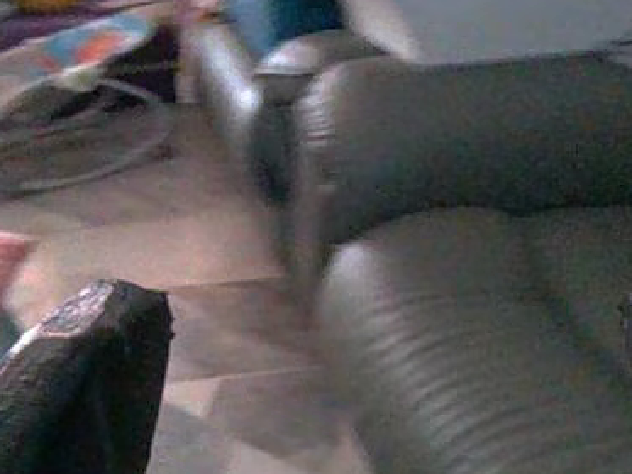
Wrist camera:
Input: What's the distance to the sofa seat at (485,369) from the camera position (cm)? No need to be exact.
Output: 56 cm
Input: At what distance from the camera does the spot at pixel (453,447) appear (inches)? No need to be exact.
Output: 20 in
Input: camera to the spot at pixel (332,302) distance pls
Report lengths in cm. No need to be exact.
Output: 74 cm
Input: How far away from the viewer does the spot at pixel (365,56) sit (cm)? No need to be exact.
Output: 95 cm
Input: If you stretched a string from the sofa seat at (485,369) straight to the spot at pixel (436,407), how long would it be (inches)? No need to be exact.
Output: 2 in
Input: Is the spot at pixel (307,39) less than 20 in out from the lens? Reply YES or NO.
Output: NO
